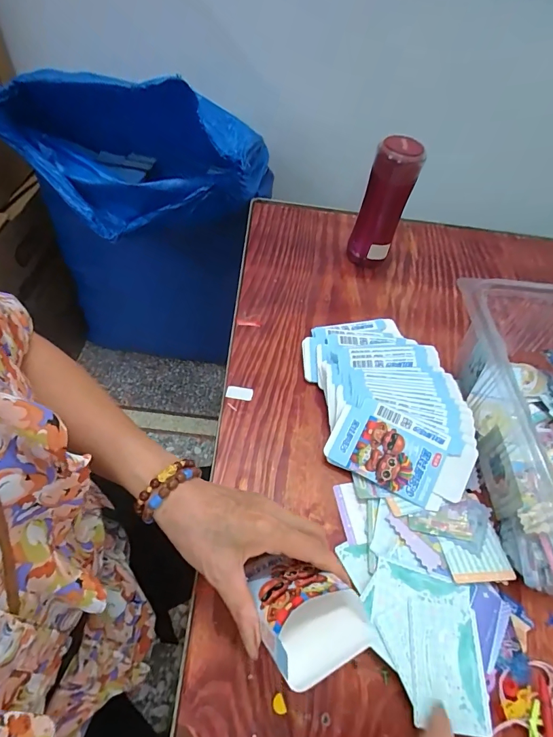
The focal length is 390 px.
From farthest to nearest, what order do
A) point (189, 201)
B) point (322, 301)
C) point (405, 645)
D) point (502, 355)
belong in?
point (189, 201) > point (322, 301) > point (502, 355) > point (405, 645)

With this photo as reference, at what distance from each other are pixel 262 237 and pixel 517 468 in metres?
0.526

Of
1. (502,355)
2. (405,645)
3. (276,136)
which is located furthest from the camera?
(276,136)

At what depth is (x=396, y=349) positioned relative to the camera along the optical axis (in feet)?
1.631

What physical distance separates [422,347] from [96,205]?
68.3 cm

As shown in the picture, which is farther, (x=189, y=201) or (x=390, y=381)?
(x=189, y=201)

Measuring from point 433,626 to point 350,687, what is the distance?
88 mm

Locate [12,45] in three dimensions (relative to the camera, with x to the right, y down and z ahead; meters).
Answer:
(-0.569, -0.698, 0.835)

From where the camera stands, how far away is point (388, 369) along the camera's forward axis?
47.8cm

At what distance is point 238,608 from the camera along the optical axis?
281mm

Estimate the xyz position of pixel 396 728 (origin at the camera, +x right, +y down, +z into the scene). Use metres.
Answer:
(0.096, 0.288, 0.309)

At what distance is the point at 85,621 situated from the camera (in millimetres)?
339

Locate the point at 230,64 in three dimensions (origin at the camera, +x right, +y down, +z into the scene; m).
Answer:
(-0.082, -0.542, 0.690)

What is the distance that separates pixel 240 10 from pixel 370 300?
438mm

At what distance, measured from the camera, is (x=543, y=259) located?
759 millimetres

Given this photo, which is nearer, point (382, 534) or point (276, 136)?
point (382, 534)

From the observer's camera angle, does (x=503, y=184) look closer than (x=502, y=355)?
No

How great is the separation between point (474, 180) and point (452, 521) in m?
0.549

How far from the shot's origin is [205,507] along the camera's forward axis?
0.992 feet

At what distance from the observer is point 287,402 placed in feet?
1.607

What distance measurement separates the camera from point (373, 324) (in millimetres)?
574

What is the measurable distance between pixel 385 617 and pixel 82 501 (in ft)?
0.894

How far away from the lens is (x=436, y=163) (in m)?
0.616
